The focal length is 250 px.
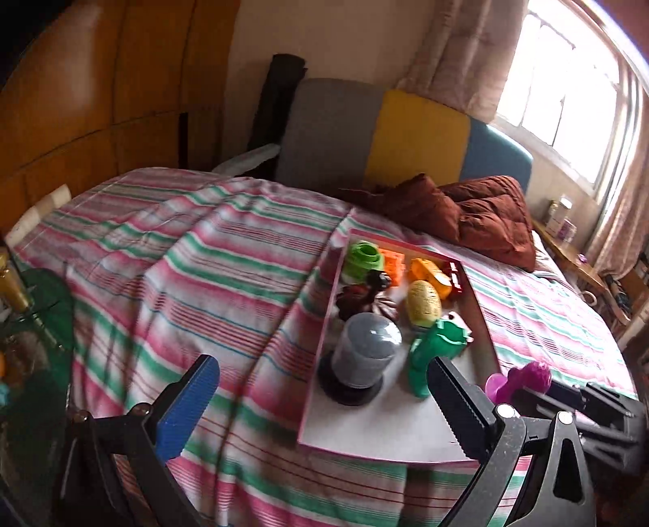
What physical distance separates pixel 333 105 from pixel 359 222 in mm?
735

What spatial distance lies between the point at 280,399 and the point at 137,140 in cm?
105.2

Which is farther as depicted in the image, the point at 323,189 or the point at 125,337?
the point at 323,189

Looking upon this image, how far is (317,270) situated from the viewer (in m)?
0.304

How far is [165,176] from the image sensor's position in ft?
1.733

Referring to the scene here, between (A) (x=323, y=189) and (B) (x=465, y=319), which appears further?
(A) (x=323, y=189)

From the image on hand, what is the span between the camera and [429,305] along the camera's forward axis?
0.851 ft

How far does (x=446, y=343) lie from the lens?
7.34 inches

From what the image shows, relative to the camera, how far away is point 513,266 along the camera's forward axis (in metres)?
0.482

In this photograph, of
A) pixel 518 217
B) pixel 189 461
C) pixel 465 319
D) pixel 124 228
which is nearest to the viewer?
pixel 189 461

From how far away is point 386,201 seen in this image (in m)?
0.465

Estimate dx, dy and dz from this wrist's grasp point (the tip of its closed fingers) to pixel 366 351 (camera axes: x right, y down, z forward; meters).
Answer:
(0.030, 0.011, 0.030)

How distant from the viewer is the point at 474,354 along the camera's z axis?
24.6 cm

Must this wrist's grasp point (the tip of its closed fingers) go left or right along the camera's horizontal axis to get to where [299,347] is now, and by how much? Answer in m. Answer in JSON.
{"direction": "left", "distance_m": 0.021}

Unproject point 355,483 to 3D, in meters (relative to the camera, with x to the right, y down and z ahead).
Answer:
(0.025, 0.147, 0.139)

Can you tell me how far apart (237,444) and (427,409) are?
163mm

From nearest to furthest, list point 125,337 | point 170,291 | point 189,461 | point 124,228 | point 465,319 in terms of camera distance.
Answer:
point 189,461
point 125,337
point 170,291
point 465,319
point 124,228

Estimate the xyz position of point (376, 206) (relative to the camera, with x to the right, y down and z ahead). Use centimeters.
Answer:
(11.1, -15.7, 48.5)

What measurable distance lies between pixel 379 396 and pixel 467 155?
1028 millimetres

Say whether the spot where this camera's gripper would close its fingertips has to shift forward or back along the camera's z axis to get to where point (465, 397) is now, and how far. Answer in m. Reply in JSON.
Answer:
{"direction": "back", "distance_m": 0.055}

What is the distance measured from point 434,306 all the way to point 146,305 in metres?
0.317

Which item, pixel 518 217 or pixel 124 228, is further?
pixel 518 217

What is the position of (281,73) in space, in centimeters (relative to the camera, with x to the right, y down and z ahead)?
(-18.6, -97.1, 83.3)

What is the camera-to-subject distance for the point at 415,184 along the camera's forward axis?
0.431 m

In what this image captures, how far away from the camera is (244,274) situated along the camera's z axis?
29.8cm

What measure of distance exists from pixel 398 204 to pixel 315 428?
421 mm

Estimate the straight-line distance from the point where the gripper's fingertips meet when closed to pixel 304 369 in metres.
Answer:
0.091
